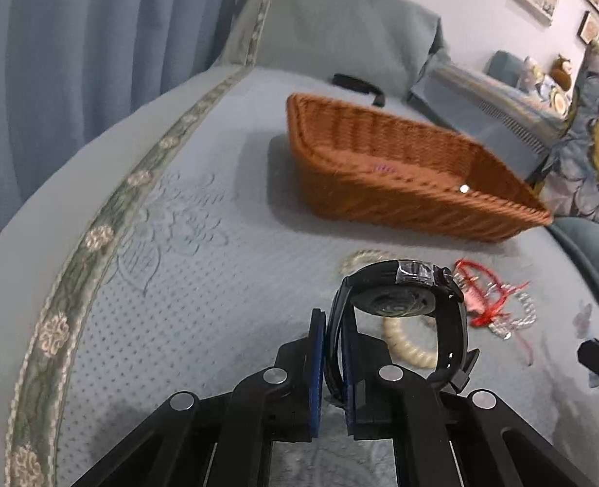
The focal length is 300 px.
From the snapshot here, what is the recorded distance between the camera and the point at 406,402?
62 mm

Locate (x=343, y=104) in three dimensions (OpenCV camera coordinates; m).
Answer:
(0.049, -0.165, 0.325)

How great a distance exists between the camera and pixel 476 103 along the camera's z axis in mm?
669

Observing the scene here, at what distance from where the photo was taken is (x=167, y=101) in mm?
463

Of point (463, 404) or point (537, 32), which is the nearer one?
point (463, 404)

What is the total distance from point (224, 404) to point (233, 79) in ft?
2.515

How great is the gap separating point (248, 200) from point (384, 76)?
1010 millimetres

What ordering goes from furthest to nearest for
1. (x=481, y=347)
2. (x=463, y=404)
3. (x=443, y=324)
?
(x=481, y=347) → (x=443, y=324) → (x=463, y=404)

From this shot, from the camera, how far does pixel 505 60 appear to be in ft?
3.201

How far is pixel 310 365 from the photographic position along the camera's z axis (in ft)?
0.270

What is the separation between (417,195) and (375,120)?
0.184 metres

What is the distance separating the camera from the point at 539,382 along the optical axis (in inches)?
5.92

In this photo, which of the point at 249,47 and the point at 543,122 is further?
the point at 249,47

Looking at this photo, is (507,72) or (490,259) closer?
(490,259)

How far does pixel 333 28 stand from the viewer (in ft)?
2.926

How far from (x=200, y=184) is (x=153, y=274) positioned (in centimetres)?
11.1

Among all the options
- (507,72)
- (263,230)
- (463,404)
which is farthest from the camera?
(507,72)

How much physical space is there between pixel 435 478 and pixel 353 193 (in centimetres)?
19.4

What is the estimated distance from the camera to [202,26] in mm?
774

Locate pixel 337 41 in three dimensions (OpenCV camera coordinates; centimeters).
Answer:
(12.0, -74.5, 91.7)

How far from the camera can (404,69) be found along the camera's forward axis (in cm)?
96.7

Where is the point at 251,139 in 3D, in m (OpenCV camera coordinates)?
(-0.061, -0.127, 0.350)

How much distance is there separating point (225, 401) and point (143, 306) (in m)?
0.110
